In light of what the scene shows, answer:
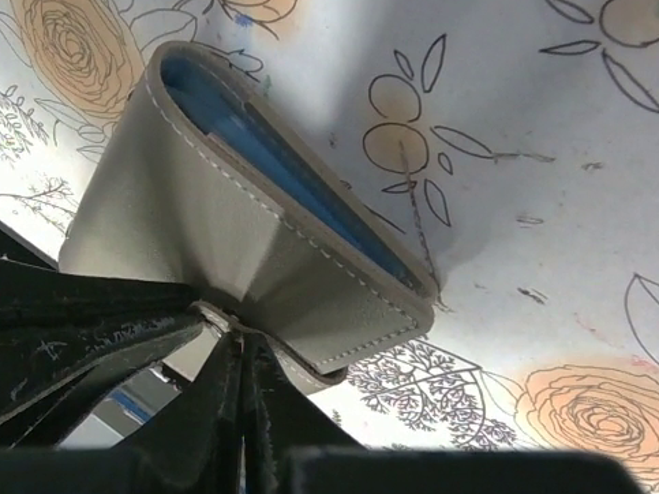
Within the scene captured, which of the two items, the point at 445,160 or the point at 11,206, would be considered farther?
the point at 11,206

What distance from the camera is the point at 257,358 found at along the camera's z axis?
0.121m

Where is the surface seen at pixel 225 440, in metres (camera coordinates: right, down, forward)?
(-0.015, 0.027, 0.081)

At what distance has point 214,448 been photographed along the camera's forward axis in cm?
7.6

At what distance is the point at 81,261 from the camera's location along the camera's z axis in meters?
0.169

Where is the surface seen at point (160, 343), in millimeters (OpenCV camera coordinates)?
(-40, 23, 135)

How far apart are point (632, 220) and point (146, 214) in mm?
97

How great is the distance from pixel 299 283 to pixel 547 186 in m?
0.051

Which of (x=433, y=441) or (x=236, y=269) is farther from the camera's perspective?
(x=433, y=441)

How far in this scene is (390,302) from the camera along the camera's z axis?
0.391 ft

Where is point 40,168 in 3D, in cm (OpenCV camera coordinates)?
(-9.3, -2.5, 18.0)

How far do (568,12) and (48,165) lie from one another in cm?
15.1

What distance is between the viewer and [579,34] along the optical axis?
0.085 metres

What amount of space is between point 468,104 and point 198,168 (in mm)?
51

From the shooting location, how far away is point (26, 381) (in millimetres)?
96

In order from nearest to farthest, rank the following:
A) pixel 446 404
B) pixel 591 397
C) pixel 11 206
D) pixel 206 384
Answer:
pixel 206 384
pixel 591 397
pixel 446 404
pixel 11 206

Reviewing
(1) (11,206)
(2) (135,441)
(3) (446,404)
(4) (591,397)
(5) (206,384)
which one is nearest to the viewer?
(2) (135,441)

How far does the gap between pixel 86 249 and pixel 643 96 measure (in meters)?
0.137

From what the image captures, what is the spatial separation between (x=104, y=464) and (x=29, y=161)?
0.576 ft

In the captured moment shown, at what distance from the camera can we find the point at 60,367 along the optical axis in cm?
10.4

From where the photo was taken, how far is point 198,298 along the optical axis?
0.147 m

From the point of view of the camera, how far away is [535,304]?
0.121 meters

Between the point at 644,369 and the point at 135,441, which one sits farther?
the point at 644,369
